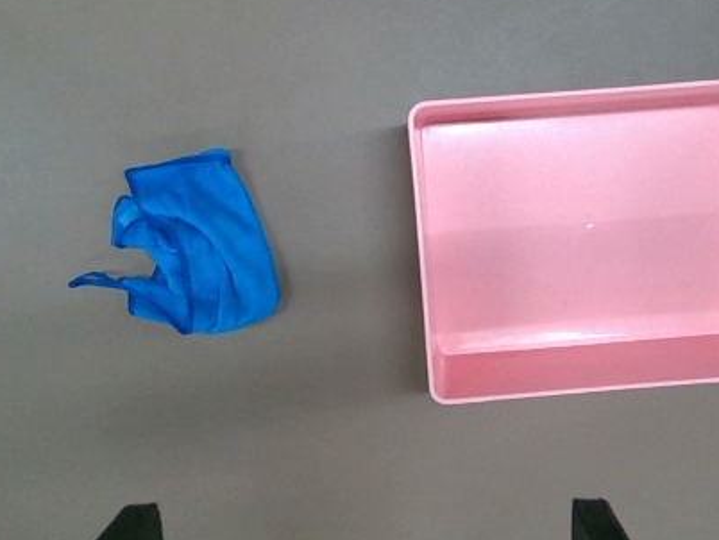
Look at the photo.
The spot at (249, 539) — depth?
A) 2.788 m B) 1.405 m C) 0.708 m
C
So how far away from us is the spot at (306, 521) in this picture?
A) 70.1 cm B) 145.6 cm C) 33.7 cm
A
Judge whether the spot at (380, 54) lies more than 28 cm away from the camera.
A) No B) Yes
B
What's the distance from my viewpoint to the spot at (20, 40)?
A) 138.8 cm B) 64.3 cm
B
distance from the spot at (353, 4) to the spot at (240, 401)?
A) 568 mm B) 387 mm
B
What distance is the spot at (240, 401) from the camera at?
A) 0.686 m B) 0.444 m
A
